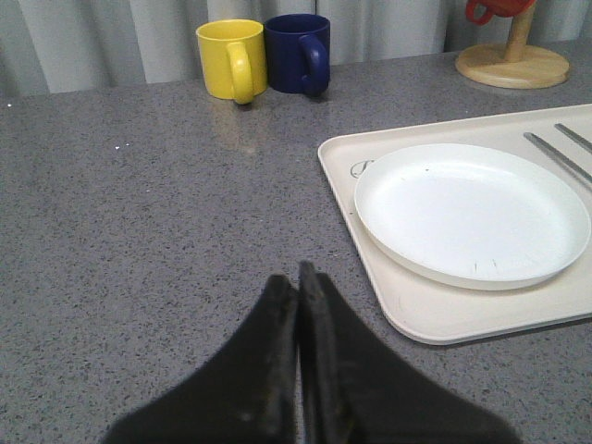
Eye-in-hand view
[request] Need the closer of point [252, 407] and point [67, 426] to the camera.
[reply] point [252, 407]
[request] What's the distance to point [465, 316] from the camera position?
[reply] approx. 31.7cm
[request] Tell me the distance from the camera to point [154, 18].
[reply] approx. 62.8cm
[request] Which is at a greater distance from the camera, point [17, 400] or point [58, 191]?
[reply] point [58, 191]
[request] what depth is point [12, 336] at
[reply] approx. 32.0cm
[request] Taking depth into account, what's the distance between point [465, 316] and point [17, 400]?
[reply] approx. 29.5cm
[request] Measure point [252, 407] to point [67, 426], straight line.
[reply] approx. 26.2cm
